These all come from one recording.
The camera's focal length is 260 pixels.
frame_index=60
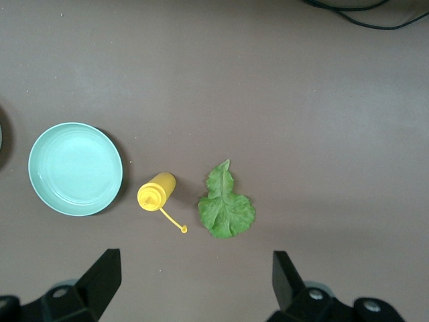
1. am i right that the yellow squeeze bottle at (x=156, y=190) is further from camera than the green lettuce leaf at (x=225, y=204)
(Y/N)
N
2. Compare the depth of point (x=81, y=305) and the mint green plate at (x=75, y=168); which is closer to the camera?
point (x=81, y=305)
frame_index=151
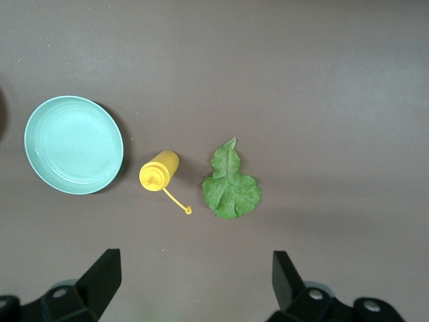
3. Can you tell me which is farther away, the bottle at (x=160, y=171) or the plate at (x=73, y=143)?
the plate
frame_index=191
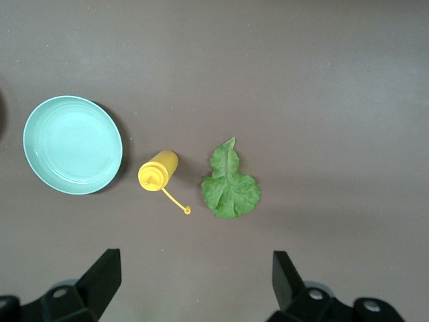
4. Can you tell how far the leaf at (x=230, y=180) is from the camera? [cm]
53.1 centimetres
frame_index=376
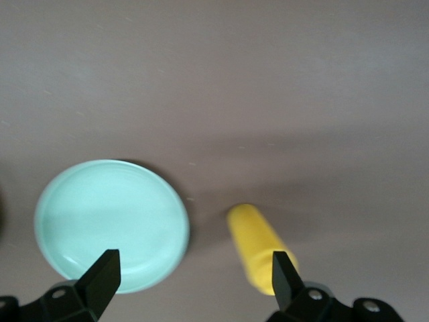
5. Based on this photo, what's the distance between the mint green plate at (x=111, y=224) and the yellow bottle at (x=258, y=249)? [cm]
22.2 centimetres
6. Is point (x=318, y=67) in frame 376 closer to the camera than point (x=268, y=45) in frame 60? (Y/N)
Y
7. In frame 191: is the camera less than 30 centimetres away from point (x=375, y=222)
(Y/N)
N
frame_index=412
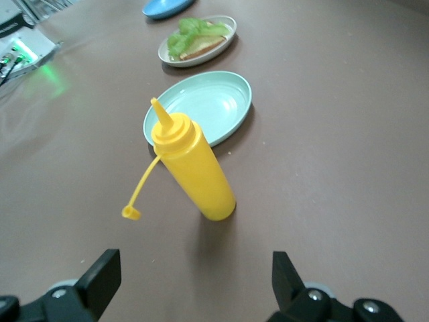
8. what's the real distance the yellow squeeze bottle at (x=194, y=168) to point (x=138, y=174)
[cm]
21.6 centimetres
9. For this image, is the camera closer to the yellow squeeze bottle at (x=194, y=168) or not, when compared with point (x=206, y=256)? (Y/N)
Y
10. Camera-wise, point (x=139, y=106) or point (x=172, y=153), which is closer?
point (x=172, y=153)
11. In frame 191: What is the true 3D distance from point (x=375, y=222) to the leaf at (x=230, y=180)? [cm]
33.3 centimetres
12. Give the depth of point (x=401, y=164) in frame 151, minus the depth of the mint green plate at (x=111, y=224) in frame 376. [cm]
16.2 centimetres
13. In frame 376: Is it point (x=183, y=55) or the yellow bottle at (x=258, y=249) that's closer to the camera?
the yellow bottle at (x=258, y=249)
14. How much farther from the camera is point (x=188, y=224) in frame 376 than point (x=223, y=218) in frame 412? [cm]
6.8 centimetres
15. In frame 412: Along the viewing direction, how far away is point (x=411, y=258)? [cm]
23.8 centimetres
